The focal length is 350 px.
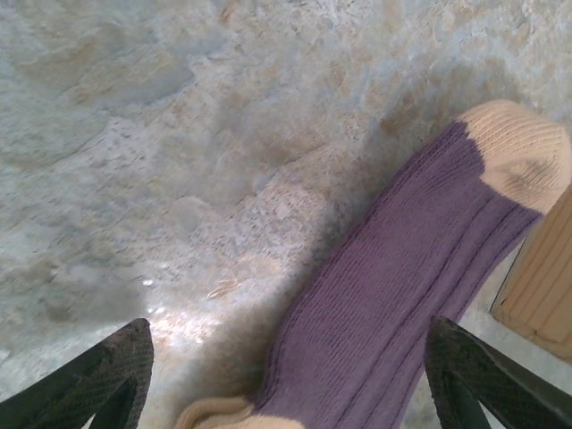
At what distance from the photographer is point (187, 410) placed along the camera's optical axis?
11.6 centimetres

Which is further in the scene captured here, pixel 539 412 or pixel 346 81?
pixel 346 81

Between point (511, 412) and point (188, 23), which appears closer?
point (511, 412)

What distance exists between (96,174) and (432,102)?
113 mm

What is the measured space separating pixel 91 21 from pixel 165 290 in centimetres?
7.2

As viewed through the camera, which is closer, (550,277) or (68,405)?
(68,405)

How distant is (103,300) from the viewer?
99mm

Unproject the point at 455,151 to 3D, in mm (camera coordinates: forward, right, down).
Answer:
(117, 57, -22)

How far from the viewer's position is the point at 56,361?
0.324 ft

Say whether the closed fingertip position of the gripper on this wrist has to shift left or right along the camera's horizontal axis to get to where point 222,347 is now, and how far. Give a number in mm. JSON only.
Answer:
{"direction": "left", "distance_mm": 23}

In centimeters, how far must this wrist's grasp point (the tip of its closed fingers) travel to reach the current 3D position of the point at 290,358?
2.6

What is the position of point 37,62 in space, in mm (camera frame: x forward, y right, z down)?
(77, -55, -34)

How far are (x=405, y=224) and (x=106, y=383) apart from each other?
0.10 meters

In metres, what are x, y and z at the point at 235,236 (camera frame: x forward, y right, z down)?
(0.110, -0.016, 0.006)

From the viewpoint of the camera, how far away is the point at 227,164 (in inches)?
4.02

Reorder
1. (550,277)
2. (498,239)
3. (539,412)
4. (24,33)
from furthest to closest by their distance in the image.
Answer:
(550,277), (498,239), (24,33), (539,412)

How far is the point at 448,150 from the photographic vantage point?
116 mm

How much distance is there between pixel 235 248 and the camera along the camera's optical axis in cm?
11.1

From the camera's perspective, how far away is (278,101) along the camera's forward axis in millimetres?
103

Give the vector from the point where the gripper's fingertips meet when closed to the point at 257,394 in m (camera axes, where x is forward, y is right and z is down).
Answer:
(0.017, -0.010, 0.025)

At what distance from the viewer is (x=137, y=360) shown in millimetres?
86

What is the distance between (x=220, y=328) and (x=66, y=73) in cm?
8.5

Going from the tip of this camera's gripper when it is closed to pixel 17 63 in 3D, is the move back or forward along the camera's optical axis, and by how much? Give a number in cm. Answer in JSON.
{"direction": "back", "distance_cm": 2.0}

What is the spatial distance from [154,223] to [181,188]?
0.01 meters

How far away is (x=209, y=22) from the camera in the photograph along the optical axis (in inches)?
3.50

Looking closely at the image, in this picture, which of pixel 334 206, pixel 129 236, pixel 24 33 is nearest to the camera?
pixel 24 33

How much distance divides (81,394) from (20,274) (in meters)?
0.04
